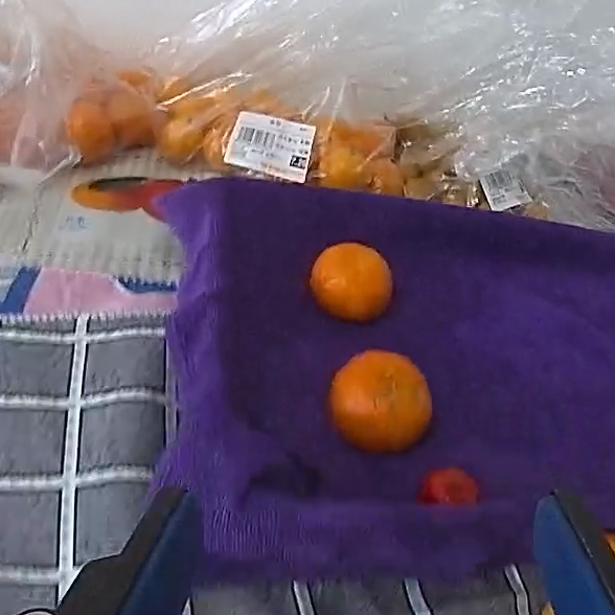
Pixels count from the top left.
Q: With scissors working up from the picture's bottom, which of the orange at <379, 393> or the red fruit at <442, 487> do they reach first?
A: the red fruit
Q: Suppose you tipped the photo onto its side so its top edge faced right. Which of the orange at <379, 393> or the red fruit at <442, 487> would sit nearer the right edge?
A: the orange
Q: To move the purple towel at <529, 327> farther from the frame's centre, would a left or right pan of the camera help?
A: left
